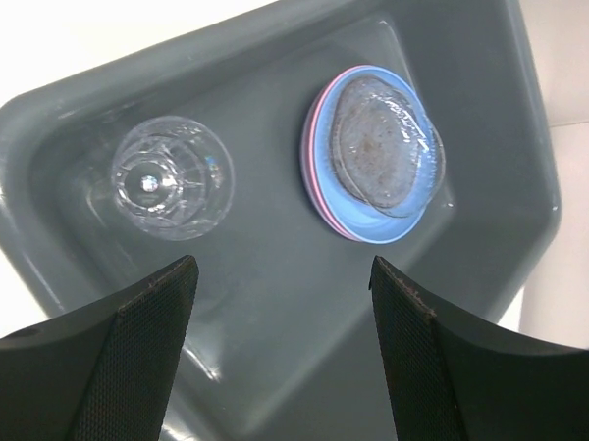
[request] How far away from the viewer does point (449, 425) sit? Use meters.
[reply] About 0.07 meters
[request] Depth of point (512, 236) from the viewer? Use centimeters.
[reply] About 49 centimeters
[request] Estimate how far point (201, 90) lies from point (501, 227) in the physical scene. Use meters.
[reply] About 0.42 meters
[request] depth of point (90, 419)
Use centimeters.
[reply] About 8 centimeters
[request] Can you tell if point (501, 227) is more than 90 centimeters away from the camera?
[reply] No
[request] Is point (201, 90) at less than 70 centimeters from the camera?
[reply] Yes
